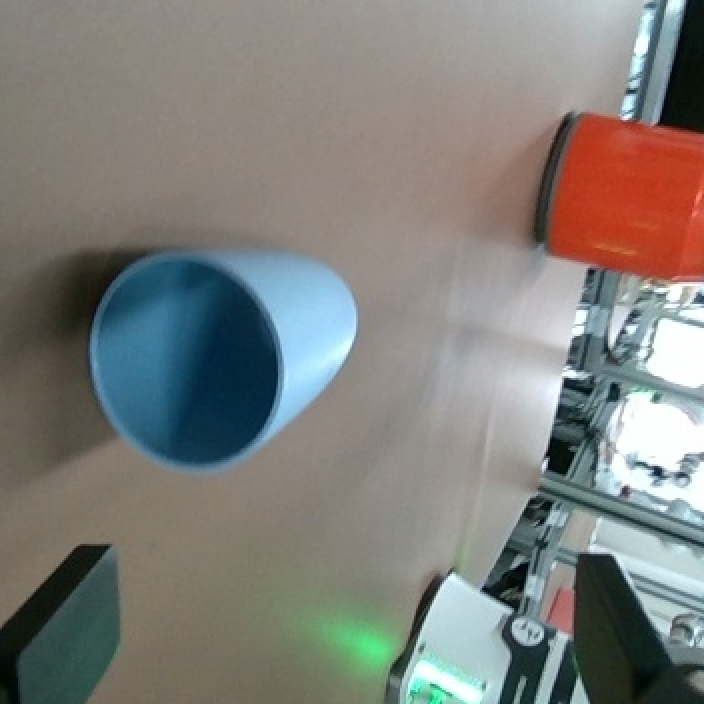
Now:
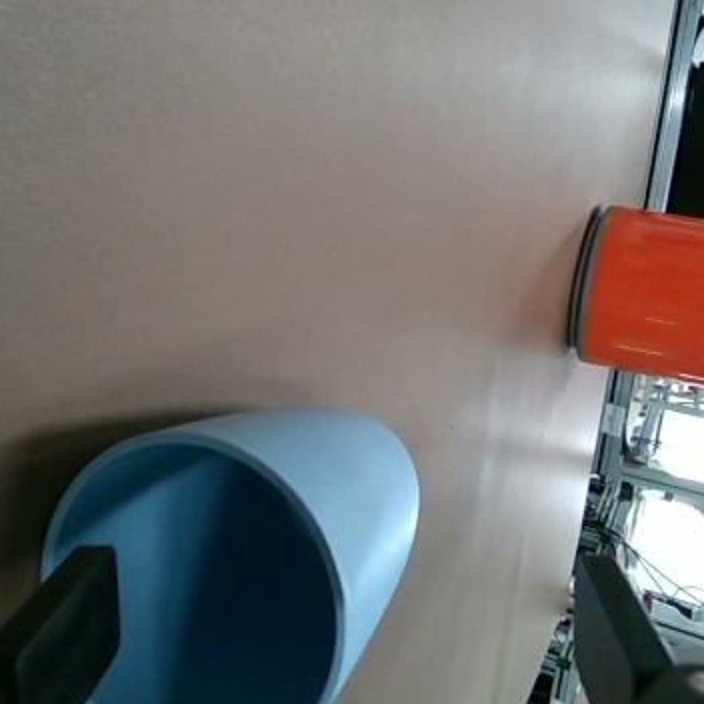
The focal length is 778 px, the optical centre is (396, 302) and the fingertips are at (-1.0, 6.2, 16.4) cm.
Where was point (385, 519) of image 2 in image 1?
[324, 337]
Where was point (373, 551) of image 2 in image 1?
[310, 355]
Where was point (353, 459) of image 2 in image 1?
[308, 292]
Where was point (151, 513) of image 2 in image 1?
[166, 309]
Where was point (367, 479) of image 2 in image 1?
[316, 307]
